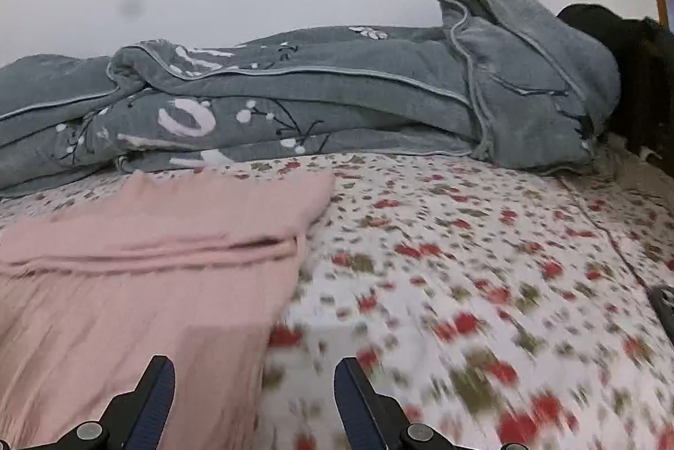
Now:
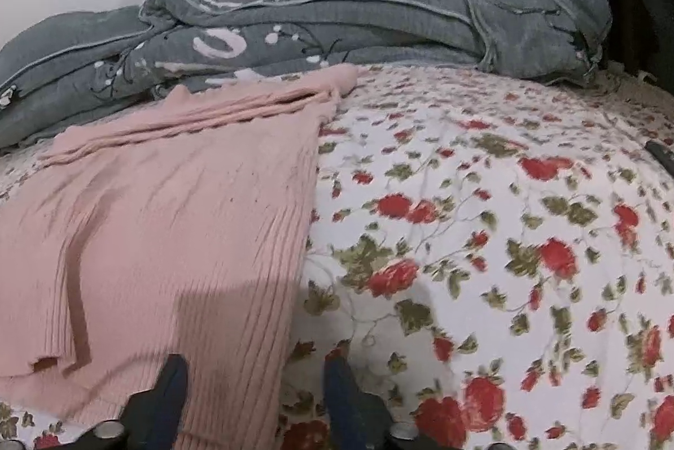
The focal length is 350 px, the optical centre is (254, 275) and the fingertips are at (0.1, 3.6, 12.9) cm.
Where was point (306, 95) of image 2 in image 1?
[266, 241]
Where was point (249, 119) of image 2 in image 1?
[199, 267]
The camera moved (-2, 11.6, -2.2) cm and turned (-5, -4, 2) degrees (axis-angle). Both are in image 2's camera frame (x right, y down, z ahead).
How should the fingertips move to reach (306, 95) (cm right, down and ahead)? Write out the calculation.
In image 1: (266, 241)
Lens distortion: too large to triangulate
Depth ≈ 29.5 cm
Right of the camera ≈ 4.8 cm
Down from the camera ≈ -17.0 cm
Offset = (right, down, depth) - fingertips = (4.8, -17.0, 29.5) - (0.1, 3.6, 12.9) = (4.7, -20.6, 16.6) cm
Would the fingertips close on that exact spot? no
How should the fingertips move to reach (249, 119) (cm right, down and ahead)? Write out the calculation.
In image 1: (199, 267)
Lens distortion: too large to triangulate
Depth ≈ 30.3 cm
Right of the camera ≈ -0.5 cm
Down from the camera ≈ -14.5 cm
Offset = (right, down, depth) - fingertips = (-0.5, -14.5, 30.3) - (0.1, 3.6, 12.9) = (-0.6, -18.1, 17.4) cm
Would the fingertips close on that exact spot? no
